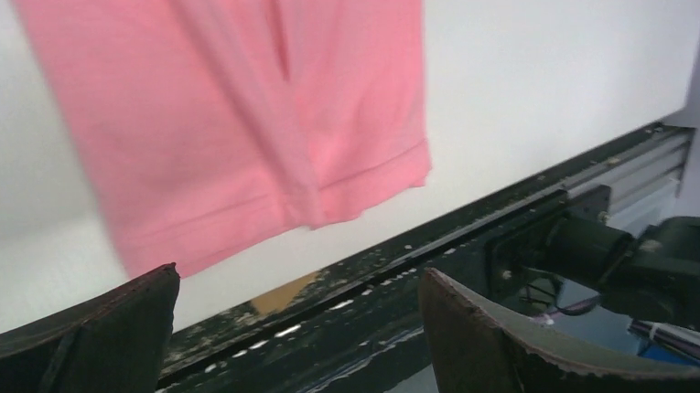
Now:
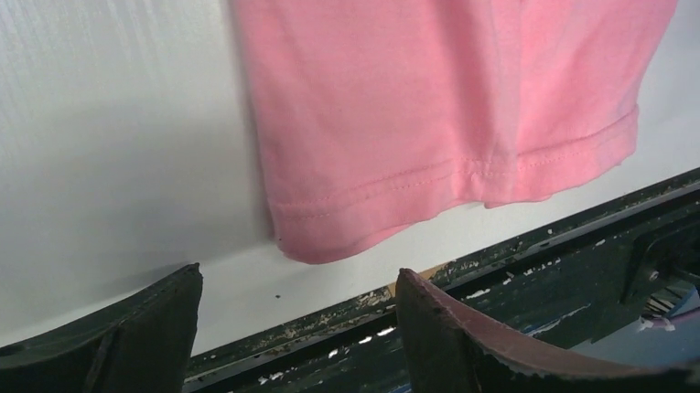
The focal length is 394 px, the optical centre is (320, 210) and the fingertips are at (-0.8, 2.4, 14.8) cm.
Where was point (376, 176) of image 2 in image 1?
[201, 212]
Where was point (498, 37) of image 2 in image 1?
[270, 107]
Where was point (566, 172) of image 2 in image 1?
[365, 195]
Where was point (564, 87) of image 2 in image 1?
[351, 133]
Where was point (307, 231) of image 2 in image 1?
[150, 258]
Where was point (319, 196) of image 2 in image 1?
[155, 231]
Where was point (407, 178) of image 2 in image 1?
[229, 212]
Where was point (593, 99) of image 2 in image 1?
[375, 139]
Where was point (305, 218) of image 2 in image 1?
[146, 248]
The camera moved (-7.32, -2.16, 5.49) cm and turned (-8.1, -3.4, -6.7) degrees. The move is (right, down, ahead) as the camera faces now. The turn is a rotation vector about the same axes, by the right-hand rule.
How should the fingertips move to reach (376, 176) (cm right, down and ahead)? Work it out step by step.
Match in image 1: (201, 212)
Lens distortion: small
With the camera's turn undone = (201, 212) rotated by (8.1, 3.4, 6.7) degrees = (229, 144)
Disparity in x = 229 - 376 = -147 px
Pixels from centre = 229 - 320 = -91 px
Depth = (focal length * move right - pixels from centre * move ahead) / disparity = (394 * (-7.32) - (-91) * 5.49) / (-147) = (-2884.08 - (-499.59)) / (-147) = -2384.49 / (-147) = 16.2 cm
Right of the camera = (x - centre x) * depth / focal length = (376 - 320) * 16.2 / 394 = 2.3 cm
Down from the camera = (y - centre y) * depth / focal length = (176 - 210) * 16.2 / 394 = -1.4 cm
Offset = (right, down, depth) - fingertips = (2.3, -1.4, 16.2) - (-0.8, 2.4, 14.8) = (3.1, -3.8, 1.4) cm
Would the fingertips close on that exact spot? no
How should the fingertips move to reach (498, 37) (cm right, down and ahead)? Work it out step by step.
Match in image 1: (270, 107)
Lens distortion: small
With the camera's turn undone = (270, 107) rotated by (8.1, 3.4, 6.7) degrees = (308, 41)
Disparity in x = 308 - 498 = -190 px
Pixels from centre = 308 - 320 = -12 px
Depth = (focal length * move right - pixels from centre * move ahead) / disparity = (394 * (-7.32) - (-12) * 5.49) / (-190) = (-2884.08 - (-65.88)) / (-190) = -2818.2 / (-190) = 14.8 cm
Right of the camera: about 6.8 cm
Down from the camera: about -6.6 cm
Offset = (right, down, depth) - fingertips = (6.8, -6.6, 14.8) - (-0.8, 2.4, 14.8) = (7.6, -9.0, 0.0) cm
Would the fingertips close on that exact spot? no
